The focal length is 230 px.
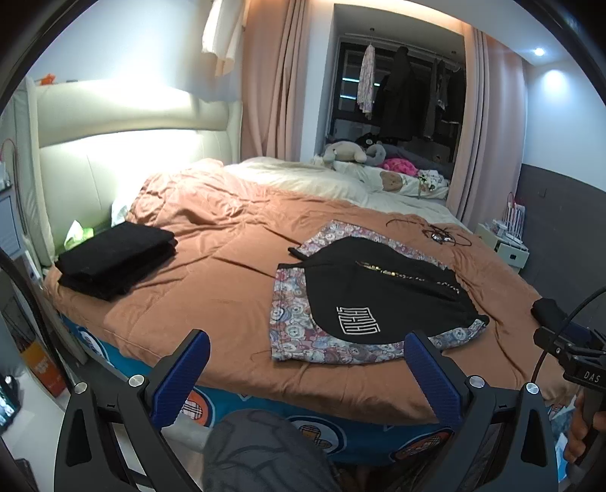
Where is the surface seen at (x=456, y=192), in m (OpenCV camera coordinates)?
(1.226, -0.564, 1.521)

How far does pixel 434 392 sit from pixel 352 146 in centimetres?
196.9

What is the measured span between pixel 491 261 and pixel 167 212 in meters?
1.218

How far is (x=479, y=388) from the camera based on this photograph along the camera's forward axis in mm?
62

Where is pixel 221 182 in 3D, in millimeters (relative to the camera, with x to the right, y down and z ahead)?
(-376, -362, 975)

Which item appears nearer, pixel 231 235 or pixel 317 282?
pixel 317 282

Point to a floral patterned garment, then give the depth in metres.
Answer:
(292,326), 0.405 metres

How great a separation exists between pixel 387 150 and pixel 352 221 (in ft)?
4.213

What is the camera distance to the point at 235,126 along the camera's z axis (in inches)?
64.06

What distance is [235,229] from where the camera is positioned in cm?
78.0

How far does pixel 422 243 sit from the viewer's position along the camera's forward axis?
0.812 m

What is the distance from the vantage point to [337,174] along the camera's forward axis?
151.6 cm

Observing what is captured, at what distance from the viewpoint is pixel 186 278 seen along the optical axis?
494 mm

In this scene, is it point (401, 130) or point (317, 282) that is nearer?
point (317, 282)

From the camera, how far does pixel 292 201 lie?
111.0 centimetres

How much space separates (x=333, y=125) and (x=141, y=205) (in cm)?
236.7

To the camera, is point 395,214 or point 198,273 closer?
point 198,273

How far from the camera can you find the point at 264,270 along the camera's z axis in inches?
22.53
